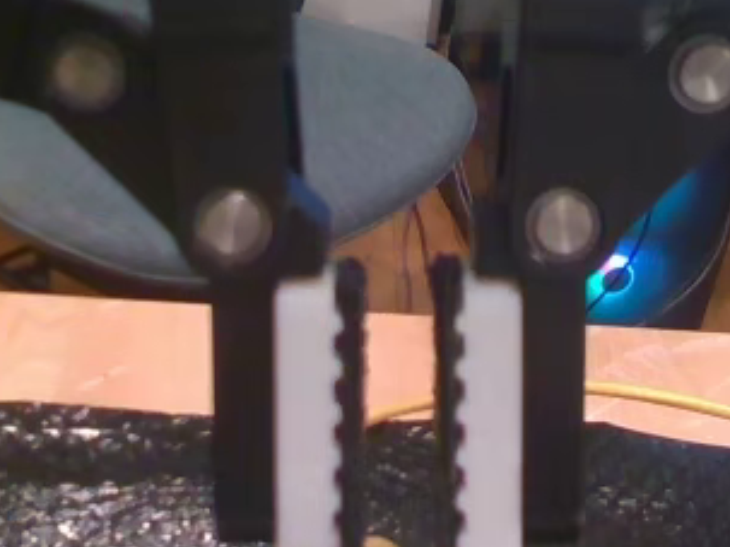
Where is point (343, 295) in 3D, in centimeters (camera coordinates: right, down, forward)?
(-0.2, 0.2, 15.2)

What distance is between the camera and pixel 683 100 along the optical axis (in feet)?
0.475

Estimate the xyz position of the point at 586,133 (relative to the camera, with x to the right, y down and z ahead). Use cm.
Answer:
(2.2, -1.4, 14.5)

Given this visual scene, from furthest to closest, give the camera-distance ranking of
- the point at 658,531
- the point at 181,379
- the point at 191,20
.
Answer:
the point at 181,379 > the point at 658,531 > the point at 191,20

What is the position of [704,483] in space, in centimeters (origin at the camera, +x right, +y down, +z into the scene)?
(12.6, 7.7, 53.6)

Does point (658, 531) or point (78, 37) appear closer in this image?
point (78, 37)

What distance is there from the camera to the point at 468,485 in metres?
0.153

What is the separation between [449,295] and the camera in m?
0.152

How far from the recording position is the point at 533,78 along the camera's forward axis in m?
0.144

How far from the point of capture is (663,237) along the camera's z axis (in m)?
1.896

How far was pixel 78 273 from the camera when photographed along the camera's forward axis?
1315mm

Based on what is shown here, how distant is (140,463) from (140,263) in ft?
2.384

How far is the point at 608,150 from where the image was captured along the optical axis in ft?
0.479

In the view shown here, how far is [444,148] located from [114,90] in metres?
1.290

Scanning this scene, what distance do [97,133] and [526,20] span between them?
0.142 ft

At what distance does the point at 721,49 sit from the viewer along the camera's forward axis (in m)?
0.144

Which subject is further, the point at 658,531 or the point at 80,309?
the point at 80,309

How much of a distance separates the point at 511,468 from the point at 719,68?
1.81 inches

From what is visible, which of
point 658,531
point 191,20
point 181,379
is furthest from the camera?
point 181,379

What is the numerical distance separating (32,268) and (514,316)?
190.4 centimetres

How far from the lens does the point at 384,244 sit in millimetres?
2083

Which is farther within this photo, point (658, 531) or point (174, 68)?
point (658, 531)
